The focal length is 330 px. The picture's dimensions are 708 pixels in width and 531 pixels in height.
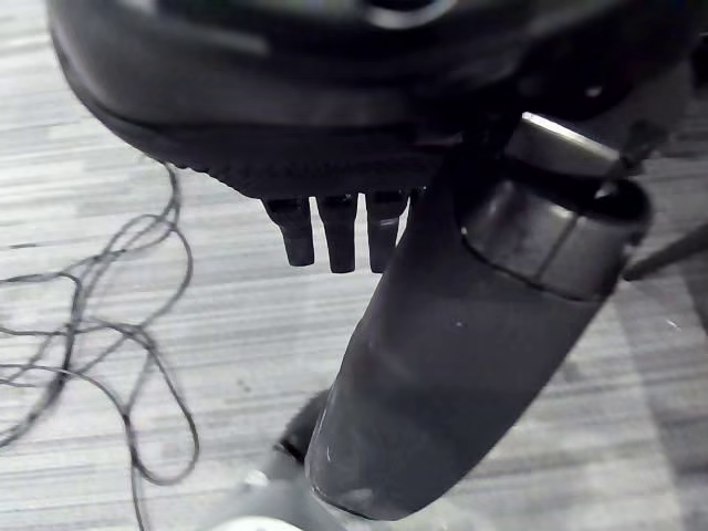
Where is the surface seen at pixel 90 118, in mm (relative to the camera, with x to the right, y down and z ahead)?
(-652, -374, 765)

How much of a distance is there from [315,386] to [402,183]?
57.5 centimetres

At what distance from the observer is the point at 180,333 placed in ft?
2.025

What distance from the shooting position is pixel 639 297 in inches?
26.76

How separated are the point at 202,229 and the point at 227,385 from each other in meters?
0.319

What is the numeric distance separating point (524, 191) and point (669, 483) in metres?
0.813

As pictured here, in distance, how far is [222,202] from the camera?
0.707 m

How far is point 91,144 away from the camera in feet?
2.438

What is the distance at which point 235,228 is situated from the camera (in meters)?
0.689

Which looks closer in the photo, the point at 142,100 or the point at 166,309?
the point at 142,100

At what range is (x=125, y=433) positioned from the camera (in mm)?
561

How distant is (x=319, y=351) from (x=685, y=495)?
0.688 m

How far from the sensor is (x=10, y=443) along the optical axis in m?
0.545

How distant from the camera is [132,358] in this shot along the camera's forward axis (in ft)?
1.962

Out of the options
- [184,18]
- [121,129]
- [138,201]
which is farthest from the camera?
[138,201]

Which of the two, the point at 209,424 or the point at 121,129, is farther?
the point at 209,424

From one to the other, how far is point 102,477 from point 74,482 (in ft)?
0.146

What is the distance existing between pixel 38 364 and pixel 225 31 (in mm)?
818

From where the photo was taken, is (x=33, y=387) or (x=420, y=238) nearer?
(x=420, y=238)

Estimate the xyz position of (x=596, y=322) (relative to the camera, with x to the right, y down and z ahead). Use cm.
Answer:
(44.7, 8.5, 65.8)

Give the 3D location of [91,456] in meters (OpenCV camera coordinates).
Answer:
(-0.463, 0.293, 0.546)

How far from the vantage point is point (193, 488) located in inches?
21.23

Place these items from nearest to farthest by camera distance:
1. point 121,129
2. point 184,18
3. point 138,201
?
point 184,18 < point 121,129 < point 138,201
